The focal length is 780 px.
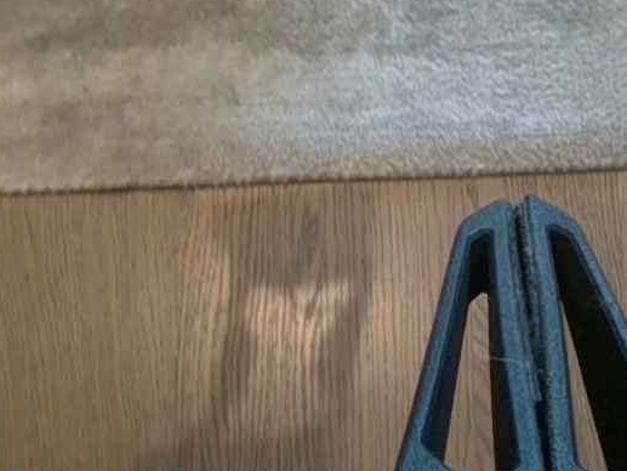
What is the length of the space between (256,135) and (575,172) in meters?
0.274

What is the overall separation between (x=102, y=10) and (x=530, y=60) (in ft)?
1.254

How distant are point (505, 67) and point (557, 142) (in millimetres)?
79

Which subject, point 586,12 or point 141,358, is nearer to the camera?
point 586,12

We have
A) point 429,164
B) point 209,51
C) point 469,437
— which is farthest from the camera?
point 209,51

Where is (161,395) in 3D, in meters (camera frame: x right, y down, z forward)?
(-0.124, 0.136, 0.689)

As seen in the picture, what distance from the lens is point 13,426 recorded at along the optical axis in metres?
0.716

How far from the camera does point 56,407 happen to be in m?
0.710

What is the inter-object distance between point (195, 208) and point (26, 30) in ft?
0.743

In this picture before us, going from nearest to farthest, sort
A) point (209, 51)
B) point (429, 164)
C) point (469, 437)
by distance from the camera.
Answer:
point (469, 437) → point (429, 164) → point (209, 51)

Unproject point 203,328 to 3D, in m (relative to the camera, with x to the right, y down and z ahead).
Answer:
(-0.090, 0.080, 0.689)

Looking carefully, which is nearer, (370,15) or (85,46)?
(370,15)

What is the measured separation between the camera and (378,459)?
0.634 m

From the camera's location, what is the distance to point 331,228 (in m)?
0.674

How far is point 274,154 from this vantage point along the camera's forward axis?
0.687m

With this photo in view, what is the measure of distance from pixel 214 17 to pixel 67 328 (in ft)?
0.979

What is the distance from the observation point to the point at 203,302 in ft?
2.271

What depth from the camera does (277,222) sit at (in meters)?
0.686

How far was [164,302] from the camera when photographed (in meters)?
0.700

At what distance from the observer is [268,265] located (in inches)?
26.89

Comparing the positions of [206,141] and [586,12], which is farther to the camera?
[206,141]

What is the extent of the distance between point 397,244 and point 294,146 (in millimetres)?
123

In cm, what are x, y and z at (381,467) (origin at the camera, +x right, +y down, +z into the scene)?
(5.7, 19.1, 63.2)
